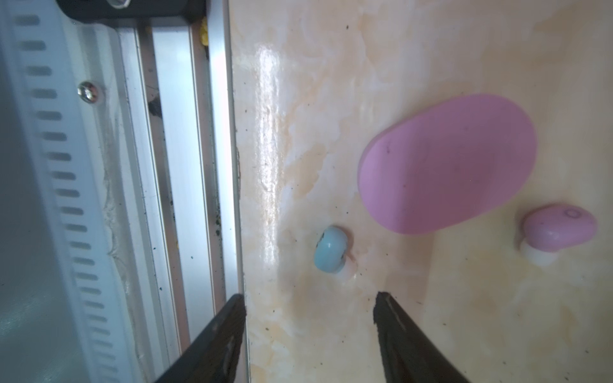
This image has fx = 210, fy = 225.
Is the lilac-pink earbud at <561, 229> or the closed lilac-pink oval case at <447, 166> nearer my end effector?
1) the closed lilac-pink oval case
2) the lilac-pink earbud
Answer: 1
Is the loose light blue earbud at <331, 249> right of the gripper or left of it?
1) right
2) left
Answer: 1
how far up or down should you move the gripper, in its own frame, to line up on the loose light blue earbud at <331, 249>?
Answer: up 0.6 inches
